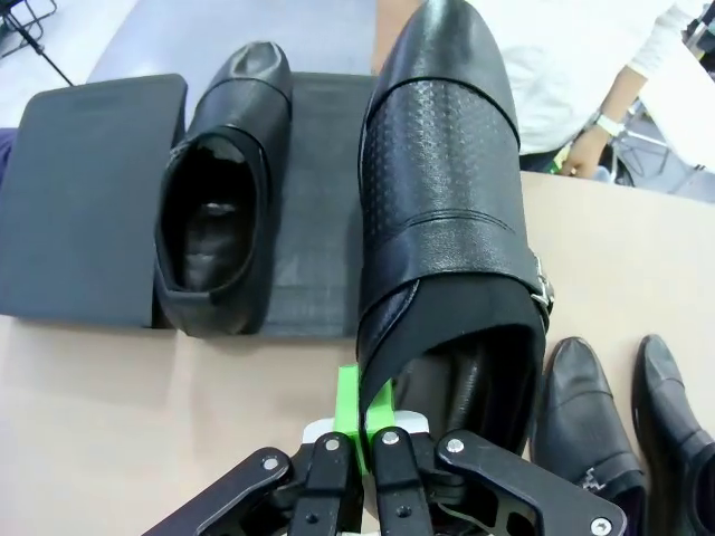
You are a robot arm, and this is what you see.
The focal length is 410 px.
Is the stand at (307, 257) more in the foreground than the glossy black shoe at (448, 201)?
Nope
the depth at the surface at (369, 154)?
14.5 cm
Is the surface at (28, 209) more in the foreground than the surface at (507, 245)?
Nope
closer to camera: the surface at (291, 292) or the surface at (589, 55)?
The surface at (291, 292)
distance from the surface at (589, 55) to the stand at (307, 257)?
44.3 cm
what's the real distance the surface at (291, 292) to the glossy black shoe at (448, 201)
21.7 cm
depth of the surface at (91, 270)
29.6 cm
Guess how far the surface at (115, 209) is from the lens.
30.8 cm
